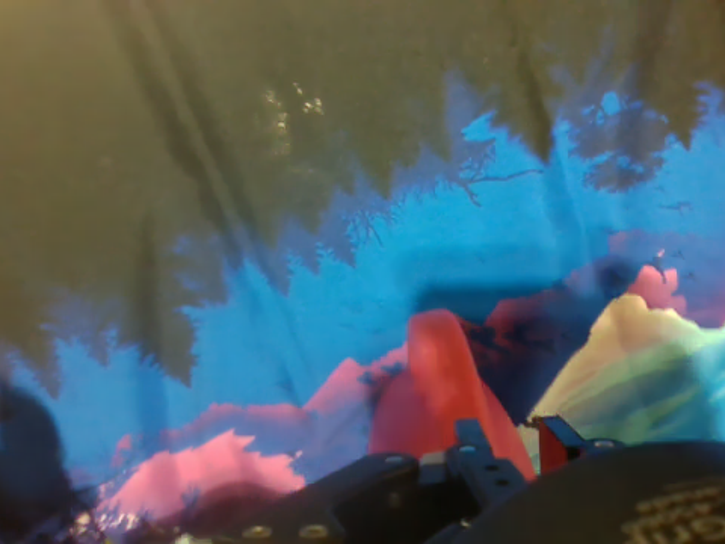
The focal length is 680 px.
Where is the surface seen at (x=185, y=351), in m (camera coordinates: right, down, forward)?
(-0.116, 0.052, 0.454)

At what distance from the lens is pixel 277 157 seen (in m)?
0.44

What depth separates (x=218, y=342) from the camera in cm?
45.4

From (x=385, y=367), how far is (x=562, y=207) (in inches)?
6.29

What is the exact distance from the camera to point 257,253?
1.468 feet

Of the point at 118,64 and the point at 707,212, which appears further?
the point at 707,212

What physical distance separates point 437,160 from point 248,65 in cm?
13.3

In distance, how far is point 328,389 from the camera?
1.510 feet

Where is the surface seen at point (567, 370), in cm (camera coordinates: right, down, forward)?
(14.1, 6.8, 46.3)

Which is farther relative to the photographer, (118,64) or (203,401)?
(203,401)

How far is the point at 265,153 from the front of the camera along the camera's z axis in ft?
1.44

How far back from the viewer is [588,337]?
1.512 feet

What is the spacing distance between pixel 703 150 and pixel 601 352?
0.15 m

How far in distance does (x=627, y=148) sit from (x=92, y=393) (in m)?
0.39

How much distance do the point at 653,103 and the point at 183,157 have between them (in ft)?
1.01

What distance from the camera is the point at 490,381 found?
463mm

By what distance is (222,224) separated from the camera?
1.455ft

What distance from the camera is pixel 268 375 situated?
45.8cm

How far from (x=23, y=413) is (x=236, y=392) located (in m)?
0.14

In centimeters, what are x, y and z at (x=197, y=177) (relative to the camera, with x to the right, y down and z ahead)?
(-10.4, -6.0, 43.9)

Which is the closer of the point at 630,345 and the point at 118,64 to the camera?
the point at 118,64
